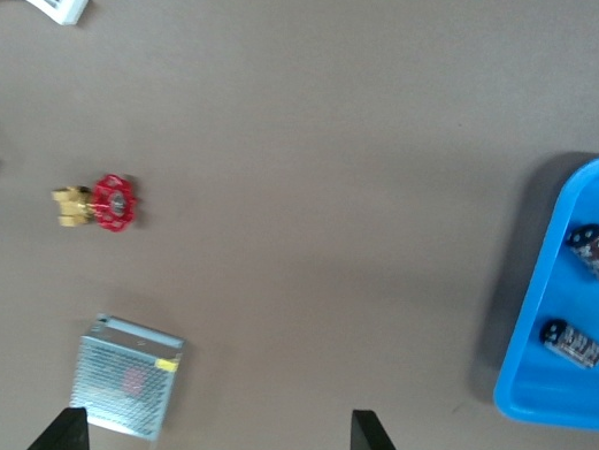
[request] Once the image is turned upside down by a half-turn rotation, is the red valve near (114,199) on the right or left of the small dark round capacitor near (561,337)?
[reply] right
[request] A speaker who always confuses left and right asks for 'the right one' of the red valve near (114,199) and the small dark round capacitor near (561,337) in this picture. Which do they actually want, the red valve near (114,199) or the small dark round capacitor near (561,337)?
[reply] the red valve
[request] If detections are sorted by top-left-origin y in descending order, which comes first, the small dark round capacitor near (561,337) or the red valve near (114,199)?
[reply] the small dark round capacitor
